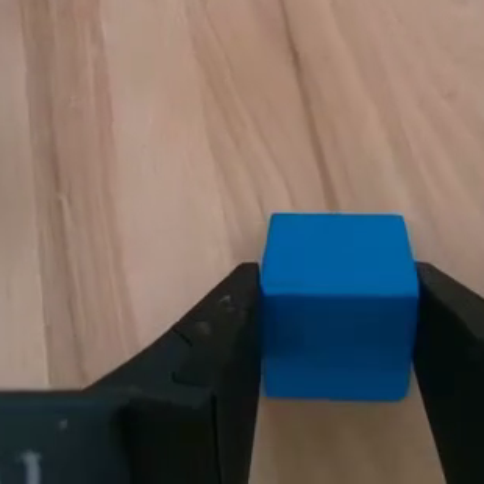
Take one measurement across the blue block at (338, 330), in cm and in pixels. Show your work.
Physical size ≈ 3.9 cm
Edges: (336, 400), (342, 213)
Apparent size = √((342 - 336)² + (400 - 213)²) = 187 px
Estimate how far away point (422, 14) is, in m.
0.13
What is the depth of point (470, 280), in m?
0.11
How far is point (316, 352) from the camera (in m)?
0.10
